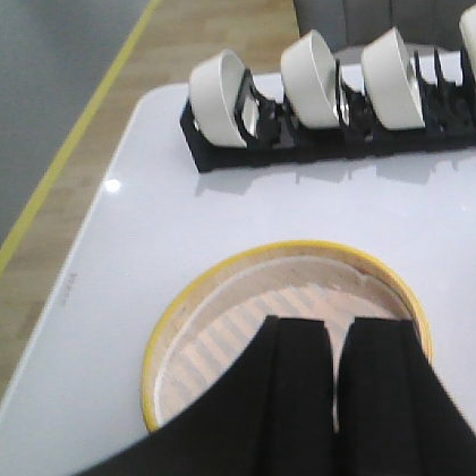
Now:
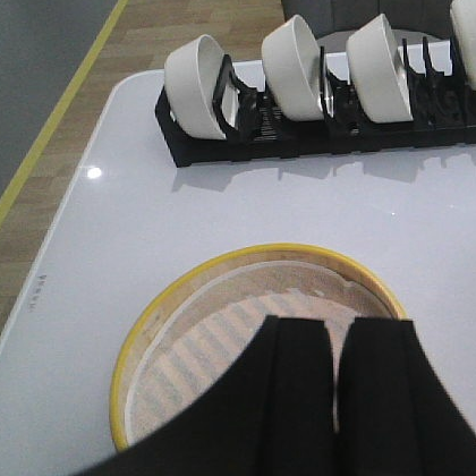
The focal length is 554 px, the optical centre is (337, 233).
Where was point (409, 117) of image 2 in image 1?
[421, 123]
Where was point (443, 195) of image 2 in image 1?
[455, 196]
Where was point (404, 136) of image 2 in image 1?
[416, 141]
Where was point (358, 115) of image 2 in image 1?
[372, 122]
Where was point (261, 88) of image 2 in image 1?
[279, 100]
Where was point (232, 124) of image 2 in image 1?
[252, 132]
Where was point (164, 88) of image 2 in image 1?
[189, 100]
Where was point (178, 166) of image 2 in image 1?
[201, 172]
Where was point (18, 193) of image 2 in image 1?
[41, 207]
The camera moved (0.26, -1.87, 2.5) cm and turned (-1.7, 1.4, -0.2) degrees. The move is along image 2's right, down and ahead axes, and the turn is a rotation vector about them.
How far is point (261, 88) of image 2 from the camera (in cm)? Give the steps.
In image 1: (279, 100)
Lens distortion: small
Corrected for the turn = (279, 100) rotated by (1.7, -1.4, 0.2) degrees = (265, 82)
Parallax in y = 82 - 88 = -6 px, too small to triangulate
Depth: about 74.7 cm
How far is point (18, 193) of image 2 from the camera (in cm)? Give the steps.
In image 1: (41, 207)
Lens distortion: small
Corrected for the turn = (41, 207) rotated by (1.7, -1.4, 0.2) degrees = (23, 189)
Parallax in x = 23 - 18 = 5 px, too small to triangulate
Depth: about 205.7 cm
